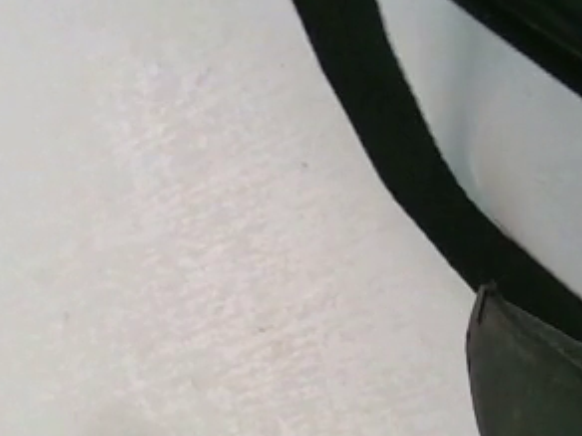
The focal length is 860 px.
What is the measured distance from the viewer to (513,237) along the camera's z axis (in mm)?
234

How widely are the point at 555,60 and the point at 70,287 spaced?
168 millimetres

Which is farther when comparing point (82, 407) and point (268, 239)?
point (82, 407)

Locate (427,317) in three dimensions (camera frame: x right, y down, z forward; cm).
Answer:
(3.7, 2.8, 24.3)

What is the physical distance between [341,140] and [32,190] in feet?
0.370

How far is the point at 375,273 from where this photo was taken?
0.248 metres

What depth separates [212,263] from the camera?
0.268 m

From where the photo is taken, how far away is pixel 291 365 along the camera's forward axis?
0.848ft

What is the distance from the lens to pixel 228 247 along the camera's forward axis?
265mm

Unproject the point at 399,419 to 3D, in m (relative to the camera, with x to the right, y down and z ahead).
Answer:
(0.030, 0.057, 0.247)

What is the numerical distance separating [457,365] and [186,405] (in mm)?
87

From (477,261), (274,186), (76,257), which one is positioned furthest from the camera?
(76,257)

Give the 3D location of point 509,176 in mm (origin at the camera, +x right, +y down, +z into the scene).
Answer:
(58, -11, 234)

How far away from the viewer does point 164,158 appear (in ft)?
0.895

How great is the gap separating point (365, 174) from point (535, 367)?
133mm

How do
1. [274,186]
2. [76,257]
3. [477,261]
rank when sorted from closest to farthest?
[477,261] < [274,186] < [76,257]

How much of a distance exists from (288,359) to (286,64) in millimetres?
88

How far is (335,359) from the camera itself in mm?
253

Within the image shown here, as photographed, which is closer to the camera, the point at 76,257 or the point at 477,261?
the point at 477,261

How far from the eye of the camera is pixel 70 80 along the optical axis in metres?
0.286

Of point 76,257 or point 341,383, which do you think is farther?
point 76,257

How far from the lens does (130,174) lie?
0.278 m
